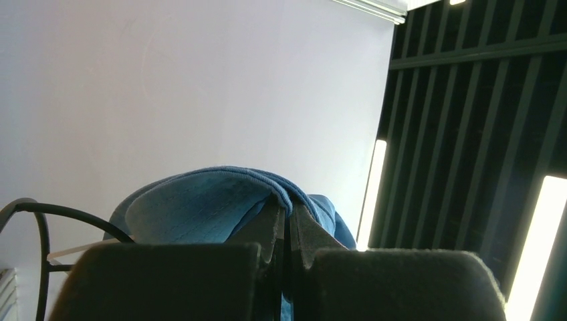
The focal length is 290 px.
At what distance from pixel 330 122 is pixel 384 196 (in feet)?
6.406

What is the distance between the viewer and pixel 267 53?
0.743 meters

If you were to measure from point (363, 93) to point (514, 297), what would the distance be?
1.608 m

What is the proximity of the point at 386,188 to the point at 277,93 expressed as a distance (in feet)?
6.868

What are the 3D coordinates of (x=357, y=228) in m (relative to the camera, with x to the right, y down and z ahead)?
(0.245, 0.231, 1.027)

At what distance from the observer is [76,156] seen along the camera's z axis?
615mm

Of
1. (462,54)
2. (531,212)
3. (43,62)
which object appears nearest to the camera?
(43,62)

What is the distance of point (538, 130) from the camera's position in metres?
1.601

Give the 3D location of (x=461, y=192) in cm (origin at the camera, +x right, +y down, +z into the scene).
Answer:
(122.2, 20.8, 202.1)

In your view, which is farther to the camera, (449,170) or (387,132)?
(387,132)

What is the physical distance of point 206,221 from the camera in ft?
0.526

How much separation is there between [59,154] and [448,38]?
232.8 cm

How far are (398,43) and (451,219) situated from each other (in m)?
1.464

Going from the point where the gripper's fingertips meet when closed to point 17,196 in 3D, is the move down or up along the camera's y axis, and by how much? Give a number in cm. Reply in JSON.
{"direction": "down", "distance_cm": 4.9}

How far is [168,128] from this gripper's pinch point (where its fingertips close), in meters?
0.612

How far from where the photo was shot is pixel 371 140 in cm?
96.1

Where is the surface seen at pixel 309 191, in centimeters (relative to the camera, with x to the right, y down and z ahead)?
(6.6, 8.7, 89.8)

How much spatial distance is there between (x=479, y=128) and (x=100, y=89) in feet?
6.918

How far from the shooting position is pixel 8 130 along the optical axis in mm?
556

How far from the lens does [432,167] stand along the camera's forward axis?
2.120 meters

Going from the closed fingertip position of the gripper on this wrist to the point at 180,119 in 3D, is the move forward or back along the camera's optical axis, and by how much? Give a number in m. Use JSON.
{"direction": "forward", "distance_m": 0.539}

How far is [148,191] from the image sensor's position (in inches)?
6.25

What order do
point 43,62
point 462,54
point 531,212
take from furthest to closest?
point 462,54
point 531,212
point 43,62

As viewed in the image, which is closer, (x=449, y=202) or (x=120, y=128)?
(x=120, y=128)

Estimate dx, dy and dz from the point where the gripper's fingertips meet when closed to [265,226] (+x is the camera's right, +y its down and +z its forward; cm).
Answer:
(-0.7, 0.2, -5.3)

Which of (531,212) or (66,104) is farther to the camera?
(531,212)

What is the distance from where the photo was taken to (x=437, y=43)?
2067 millimetres
